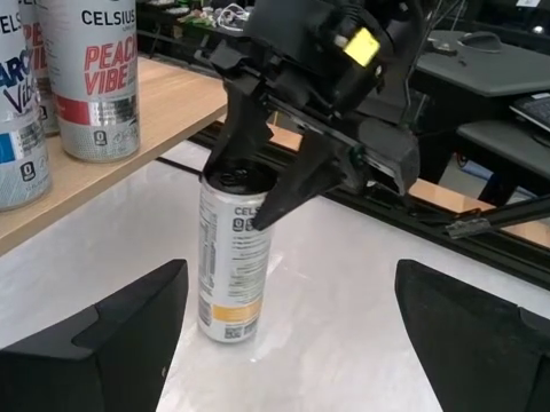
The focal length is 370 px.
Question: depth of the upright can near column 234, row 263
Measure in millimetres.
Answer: 275mm

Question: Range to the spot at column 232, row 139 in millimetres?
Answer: 272mm

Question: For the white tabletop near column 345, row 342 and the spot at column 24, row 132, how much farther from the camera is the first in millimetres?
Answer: 167mm

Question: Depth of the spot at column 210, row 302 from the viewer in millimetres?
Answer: 305mm

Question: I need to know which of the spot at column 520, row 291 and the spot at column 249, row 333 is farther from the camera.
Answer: the spot at column 520, row 291

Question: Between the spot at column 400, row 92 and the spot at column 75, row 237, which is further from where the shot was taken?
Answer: the spot at column 75, row 237

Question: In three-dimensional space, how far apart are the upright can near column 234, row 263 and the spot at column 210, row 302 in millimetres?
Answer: 53mm

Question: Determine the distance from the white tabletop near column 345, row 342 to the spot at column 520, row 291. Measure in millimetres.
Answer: 257mm

